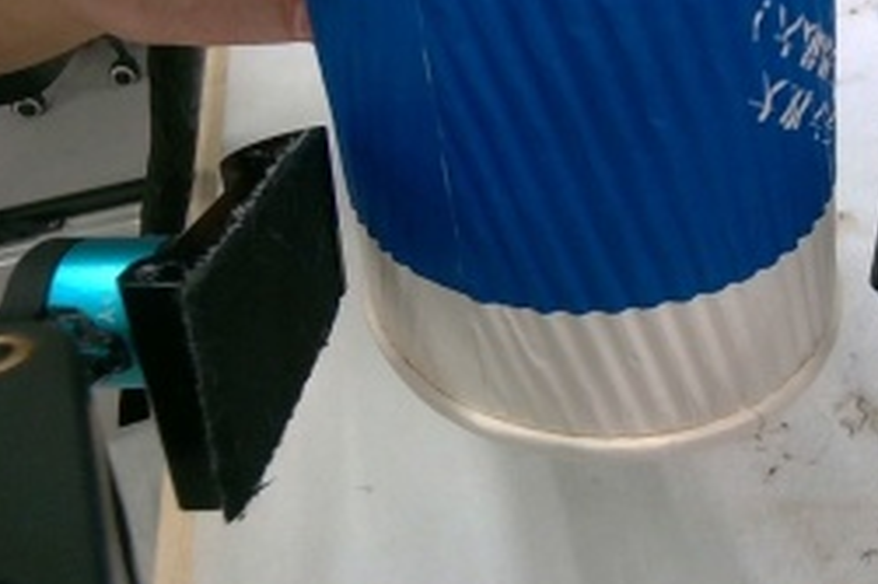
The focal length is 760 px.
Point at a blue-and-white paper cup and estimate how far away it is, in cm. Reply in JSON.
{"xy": [571, 5], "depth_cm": 7.1}
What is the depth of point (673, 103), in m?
0.077
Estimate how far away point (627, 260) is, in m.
0.084
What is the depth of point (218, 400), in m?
0.075
